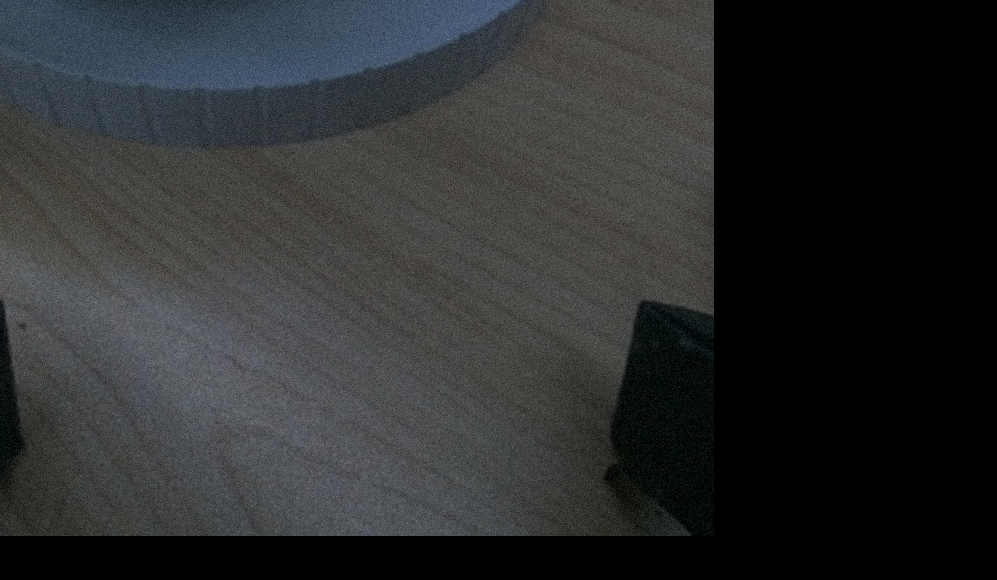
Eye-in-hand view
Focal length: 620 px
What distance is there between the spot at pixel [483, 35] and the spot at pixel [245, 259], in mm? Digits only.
64
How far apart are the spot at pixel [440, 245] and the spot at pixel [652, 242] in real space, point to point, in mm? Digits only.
38
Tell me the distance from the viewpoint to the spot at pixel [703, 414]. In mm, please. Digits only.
79
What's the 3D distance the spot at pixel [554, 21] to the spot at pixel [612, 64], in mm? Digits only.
16
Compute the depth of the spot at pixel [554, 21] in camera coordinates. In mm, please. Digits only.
146
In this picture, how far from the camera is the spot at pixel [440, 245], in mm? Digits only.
114
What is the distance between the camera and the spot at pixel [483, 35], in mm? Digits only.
126
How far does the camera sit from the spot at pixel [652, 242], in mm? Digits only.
120
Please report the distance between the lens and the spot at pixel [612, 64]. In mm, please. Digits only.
142
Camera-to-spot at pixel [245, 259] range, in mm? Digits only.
108
